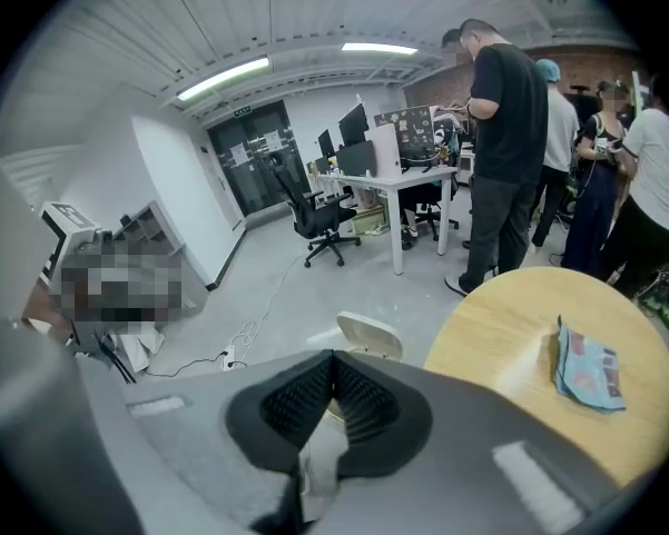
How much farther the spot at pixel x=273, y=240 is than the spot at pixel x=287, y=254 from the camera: 0.56 metres.
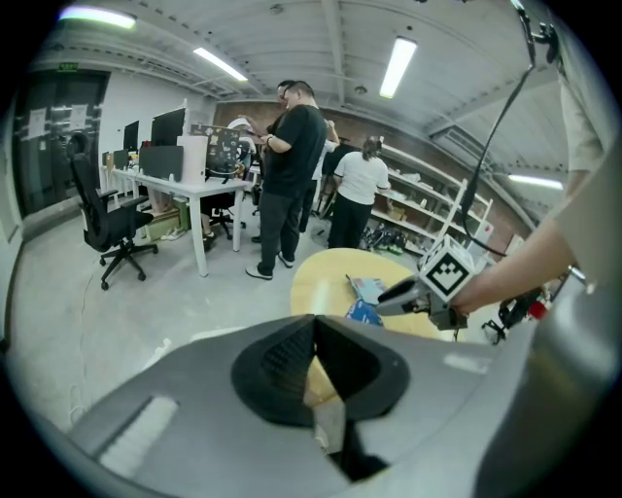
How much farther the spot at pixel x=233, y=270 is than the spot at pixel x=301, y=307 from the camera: 0.95 metres.
